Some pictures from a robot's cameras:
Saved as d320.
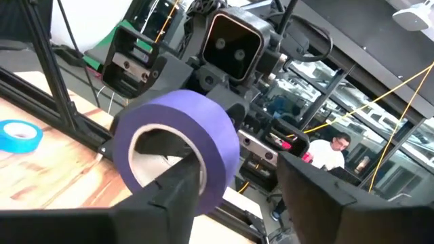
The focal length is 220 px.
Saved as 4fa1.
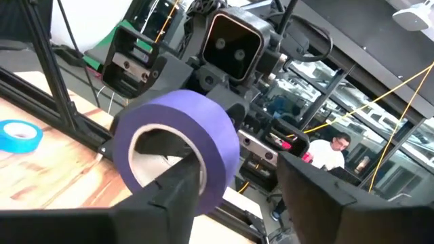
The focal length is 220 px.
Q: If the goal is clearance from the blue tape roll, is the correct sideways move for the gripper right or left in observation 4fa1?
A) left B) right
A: B
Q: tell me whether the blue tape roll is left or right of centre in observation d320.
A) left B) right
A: A
